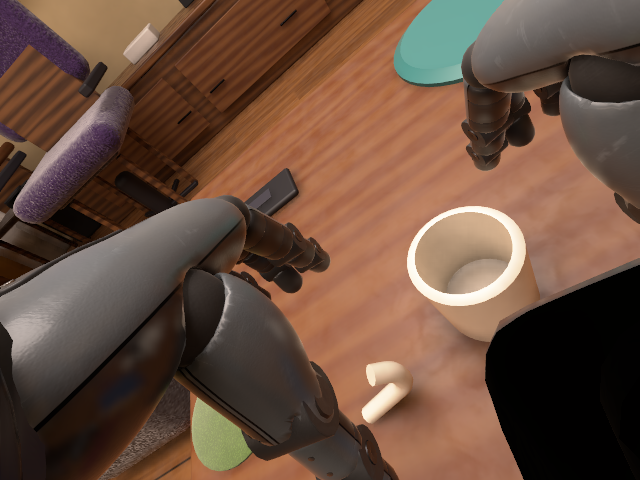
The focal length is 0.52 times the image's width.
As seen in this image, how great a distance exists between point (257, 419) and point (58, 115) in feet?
6.89

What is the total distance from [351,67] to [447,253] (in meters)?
0.58

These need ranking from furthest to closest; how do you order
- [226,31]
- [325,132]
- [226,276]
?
[226,31] > [325,132] > [226,276]

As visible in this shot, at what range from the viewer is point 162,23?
2.44m

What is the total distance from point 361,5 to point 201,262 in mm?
2373

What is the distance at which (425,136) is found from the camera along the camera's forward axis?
1.683 feet

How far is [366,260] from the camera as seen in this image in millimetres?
456

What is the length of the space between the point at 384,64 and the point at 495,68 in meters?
0.65

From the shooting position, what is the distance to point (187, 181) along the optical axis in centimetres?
215.6

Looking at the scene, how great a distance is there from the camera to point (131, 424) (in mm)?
62

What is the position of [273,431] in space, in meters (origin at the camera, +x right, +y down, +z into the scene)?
(-0.013, 0.052, 0.093)

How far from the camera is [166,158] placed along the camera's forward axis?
1.90m

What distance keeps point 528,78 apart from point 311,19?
2235 mm

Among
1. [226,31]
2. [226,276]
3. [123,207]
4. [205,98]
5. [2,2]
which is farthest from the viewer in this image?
[123,207]

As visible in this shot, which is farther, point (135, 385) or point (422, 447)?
point (422, 447)

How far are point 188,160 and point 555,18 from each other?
250.1 cm

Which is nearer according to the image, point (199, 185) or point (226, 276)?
point (226, 276)

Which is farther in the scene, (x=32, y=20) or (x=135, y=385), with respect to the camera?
(x=32, y=20)

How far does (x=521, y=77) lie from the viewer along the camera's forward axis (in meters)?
0.10

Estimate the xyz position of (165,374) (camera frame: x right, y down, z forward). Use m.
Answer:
(-0.031, 0.027, 0.068)

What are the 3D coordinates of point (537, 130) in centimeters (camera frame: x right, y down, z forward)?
(25.9, -13.1, 40.8)

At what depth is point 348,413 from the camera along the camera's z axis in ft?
1.19

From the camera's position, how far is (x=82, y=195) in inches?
89.92
